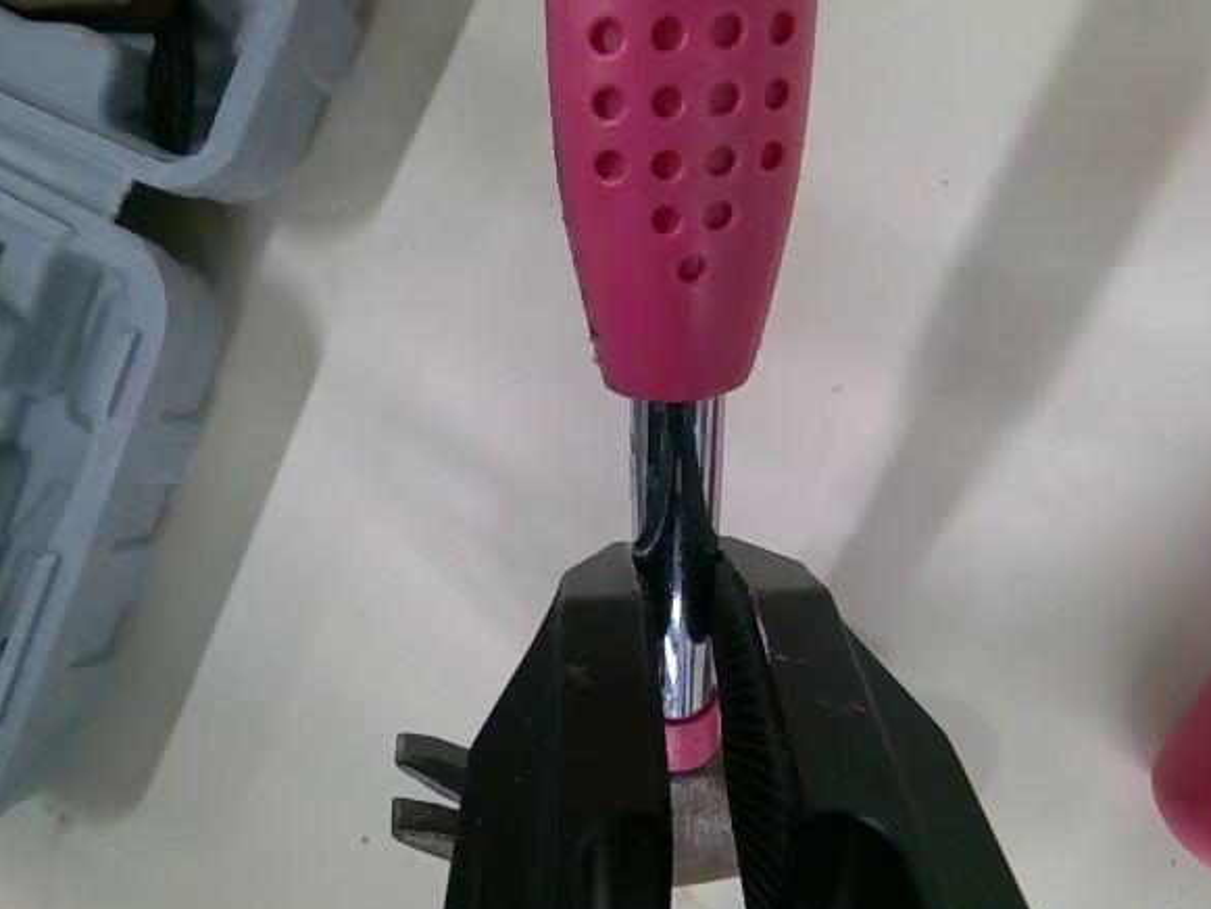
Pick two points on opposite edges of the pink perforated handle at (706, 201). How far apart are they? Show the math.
Physical span ≈ 2.1 cm
Edges: (563, 201), (793, 201)
Span in pixels = 793 - 563 = 230 px
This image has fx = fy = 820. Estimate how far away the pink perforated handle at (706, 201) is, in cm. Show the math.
Depth = focal length · physical span / span in pixels = 820 · 2.1 / 230 = 7.5 cm
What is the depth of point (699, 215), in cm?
7.3
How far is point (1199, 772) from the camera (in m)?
0.11
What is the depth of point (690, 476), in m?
0.09
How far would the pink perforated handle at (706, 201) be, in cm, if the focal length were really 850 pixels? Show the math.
Depth = focal length · physical span / span in pixels = 850 · 2.1 / 230 = 7.8 cm
